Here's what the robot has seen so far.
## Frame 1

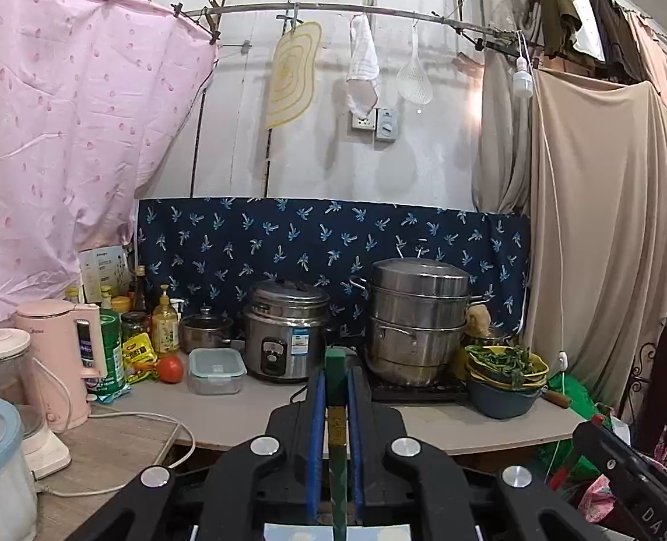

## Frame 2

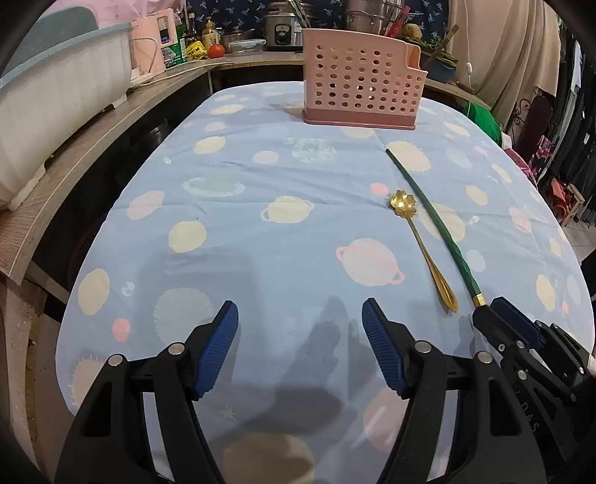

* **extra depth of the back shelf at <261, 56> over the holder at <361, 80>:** 399 mm
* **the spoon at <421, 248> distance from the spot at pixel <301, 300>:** 107 mm
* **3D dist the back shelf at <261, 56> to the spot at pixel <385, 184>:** 806 mm
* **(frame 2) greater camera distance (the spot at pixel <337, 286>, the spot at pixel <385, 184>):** the spot at pixel <385, 184>
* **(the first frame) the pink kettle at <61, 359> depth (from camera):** 521 mm
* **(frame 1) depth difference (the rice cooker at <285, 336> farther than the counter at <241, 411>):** 150 mm
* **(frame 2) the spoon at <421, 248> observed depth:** 170 mm
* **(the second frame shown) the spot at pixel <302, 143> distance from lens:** 262 mm
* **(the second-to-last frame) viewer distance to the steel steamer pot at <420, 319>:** 876 mm
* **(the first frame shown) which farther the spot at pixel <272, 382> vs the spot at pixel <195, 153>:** the spot at pixel <195, 153>
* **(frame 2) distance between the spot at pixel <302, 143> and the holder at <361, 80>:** 130 mm
